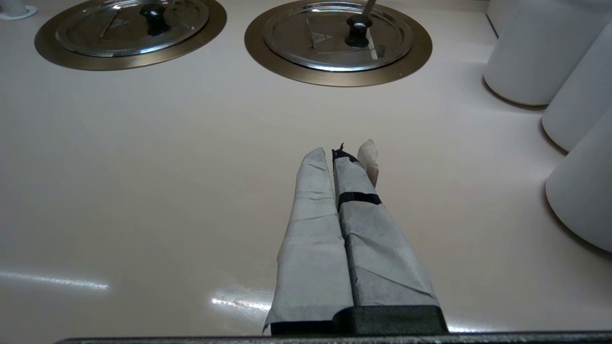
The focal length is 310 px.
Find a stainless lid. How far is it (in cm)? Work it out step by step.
Location: (124, 27)
Opposite edges: (58, 28), (201, 28)
Span in pixels = 201 − 58 = 143 px
Actual span ≈ 24.7 cm
Distance = focal length × actual span ÷ span in pixels = 310 × 24.7 ÷ 143 = 53.5 cm
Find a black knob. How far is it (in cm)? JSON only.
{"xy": [154, 18], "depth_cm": 54.4}
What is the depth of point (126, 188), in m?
0.318
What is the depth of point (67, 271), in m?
0.262
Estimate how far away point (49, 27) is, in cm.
53.9
